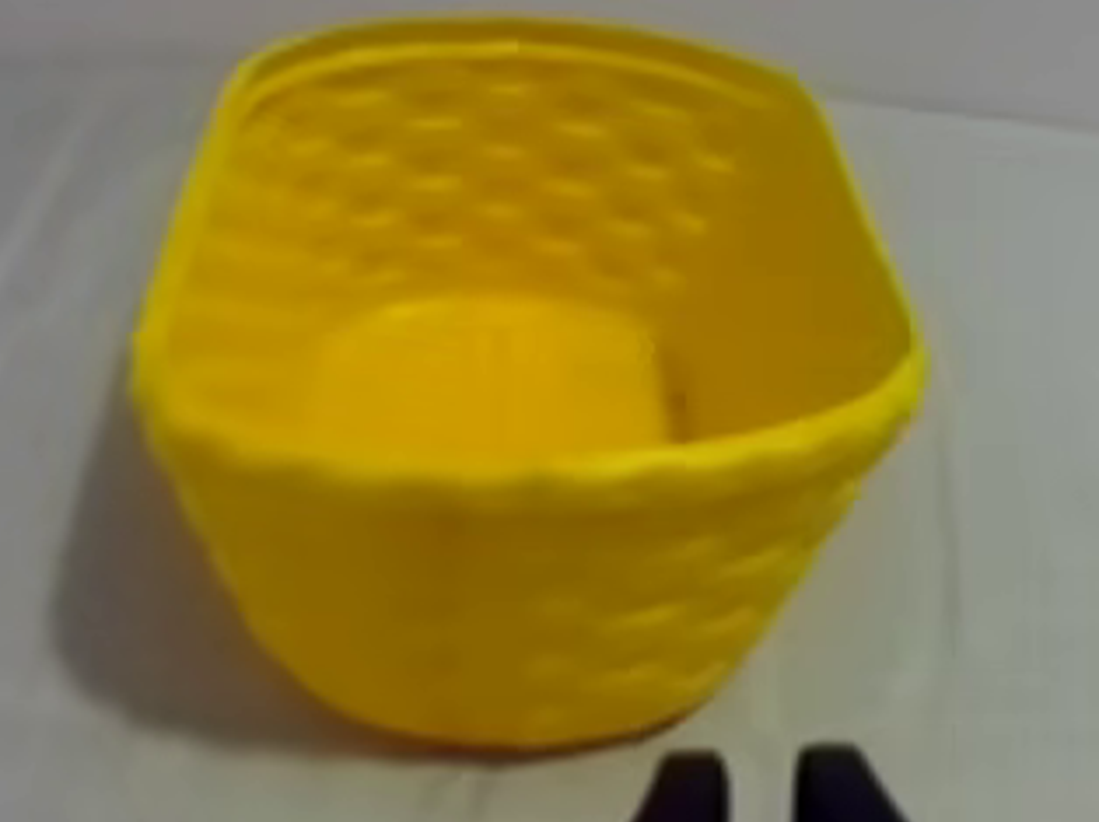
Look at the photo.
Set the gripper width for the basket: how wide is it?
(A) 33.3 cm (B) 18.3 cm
B
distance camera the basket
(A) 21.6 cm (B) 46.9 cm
B
